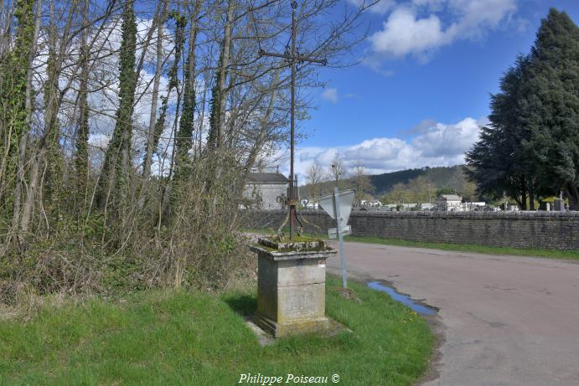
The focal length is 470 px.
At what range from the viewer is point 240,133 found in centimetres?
1345

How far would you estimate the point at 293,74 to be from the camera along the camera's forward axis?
727 cm

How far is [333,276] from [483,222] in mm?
11235

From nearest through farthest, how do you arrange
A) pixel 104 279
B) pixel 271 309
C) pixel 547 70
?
pixel 271 309
pixel 104 279
pixel 547 70

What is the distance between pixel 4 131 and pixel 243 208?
14.0 ft

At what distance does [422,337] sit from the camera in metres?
7.04

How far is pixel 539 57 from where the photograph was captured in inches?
1336

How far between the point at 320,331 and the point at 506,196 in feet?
121

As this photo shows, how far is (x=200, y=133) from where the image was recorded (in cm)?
1201

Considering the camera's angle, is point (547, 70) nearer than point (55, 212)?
No

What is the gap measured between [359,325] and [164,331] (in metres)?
2.74

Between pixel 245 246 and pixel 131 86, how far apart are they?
526cm

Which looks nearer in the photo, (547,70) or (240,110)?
(240,110)

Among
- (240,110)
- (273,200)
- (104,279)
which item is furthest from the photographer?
(273,200)

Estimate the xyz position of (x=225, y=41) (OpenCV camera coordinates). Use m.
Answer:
(-1.65, -3.93, 12.15)

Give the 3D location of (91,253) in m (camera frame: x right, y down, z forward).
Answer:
(-3.30, 1.01, 7.80)

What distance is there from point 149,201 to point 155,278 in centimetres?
176

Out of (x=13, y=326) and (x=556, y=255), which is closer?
(x=13, y=326)

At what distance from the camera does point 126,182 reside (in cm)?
894

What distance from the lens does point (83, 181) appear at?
8.28 meters

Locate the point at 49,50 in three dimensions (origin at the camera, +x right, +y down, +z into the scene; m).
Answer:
(-4.10, -2.43, 7.98)

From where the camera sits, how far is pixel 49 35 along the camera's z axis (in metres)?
8.13

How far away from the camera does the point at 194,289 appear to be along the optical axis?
7844 millimetres
